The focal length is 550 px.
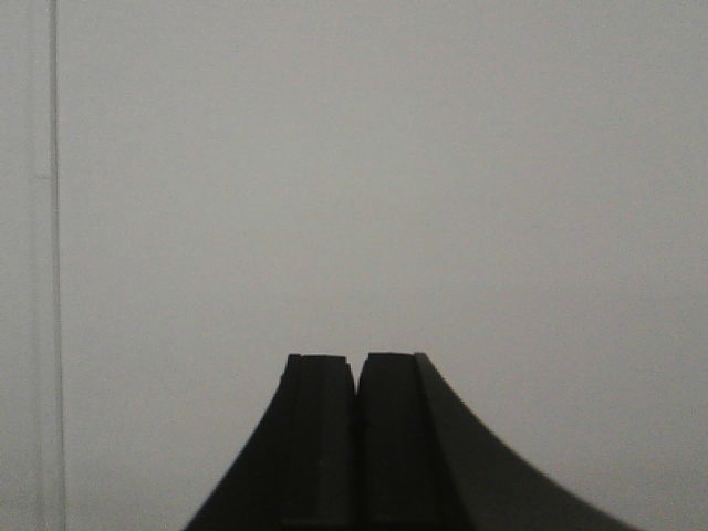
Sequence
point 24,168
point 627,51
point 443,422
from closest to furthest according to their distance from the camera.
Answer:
point 443,422 < point 627,51 < point 24,168

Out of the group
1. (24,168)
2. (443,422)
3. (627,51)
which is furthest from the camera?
(24,168)

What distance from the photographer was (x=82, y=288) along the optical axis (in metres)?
0.827

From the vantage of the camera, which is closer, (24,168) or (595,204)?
(595,204)

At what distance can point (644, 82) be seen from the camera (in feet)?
2.501

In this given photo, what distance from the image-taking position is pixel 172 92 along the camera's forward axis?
81.0 centimetres

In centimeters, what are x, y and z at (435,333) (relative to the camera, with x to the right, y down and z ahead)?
(11.8, 12.0, 79.1)

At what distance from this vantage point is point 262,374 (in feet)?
2.664

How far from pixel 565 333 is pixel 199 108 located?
621mm

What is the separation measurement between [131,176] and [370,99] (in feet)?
1.222

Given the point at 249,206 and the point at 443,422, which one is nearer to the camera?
the point at 443,422

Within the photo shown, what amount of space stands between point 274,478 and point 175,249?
30.92 inches

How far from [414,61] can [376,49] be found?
0.057m

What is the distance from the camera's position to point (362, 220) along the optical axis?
796 millimetres

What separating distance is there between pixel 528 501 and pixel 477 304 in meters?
0.738

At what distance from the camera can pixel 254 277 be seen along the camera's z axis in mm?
809

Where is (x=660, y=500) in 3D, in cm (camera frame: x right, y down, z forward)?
(43.1, 35.2, 77.5)

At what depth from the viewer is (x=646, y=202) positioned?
2.513 ft

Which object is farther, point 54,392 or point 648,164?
point 54,392

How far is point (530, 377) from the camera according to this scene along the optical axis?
78.3 centimetres

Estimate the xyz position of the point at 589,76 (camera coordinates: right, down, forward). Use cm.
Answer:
(32.7, -24.3, 76.7)

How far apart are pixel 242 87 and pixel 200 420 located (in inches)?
19.62

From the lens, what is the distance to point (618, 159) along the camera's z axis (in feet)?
2.517
